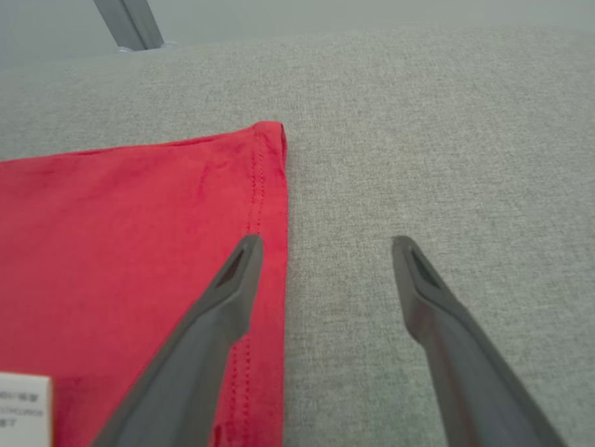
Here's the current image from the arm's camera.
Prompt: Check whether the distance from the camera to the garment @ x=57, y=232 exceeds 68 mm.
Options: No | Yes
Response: Yes

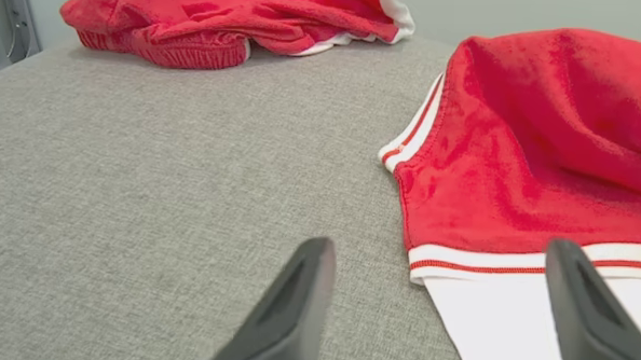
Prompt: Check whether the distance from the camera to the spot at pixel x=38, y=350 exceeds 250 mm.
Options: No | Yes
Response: No

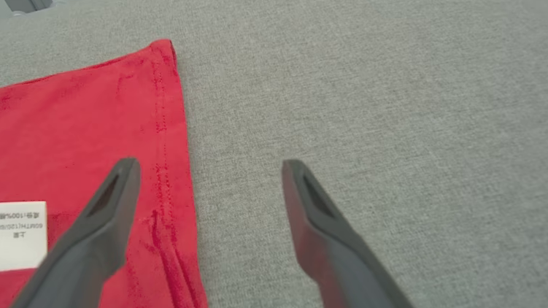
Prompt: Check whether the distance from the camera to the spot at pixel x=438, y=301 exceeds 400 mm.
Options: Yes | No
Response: No

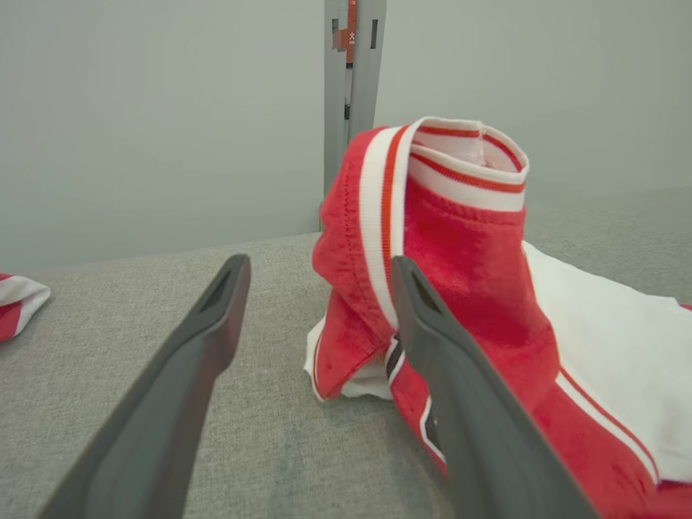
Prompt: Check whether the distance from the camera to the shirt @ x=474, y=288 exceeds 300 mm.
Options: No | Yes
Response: No

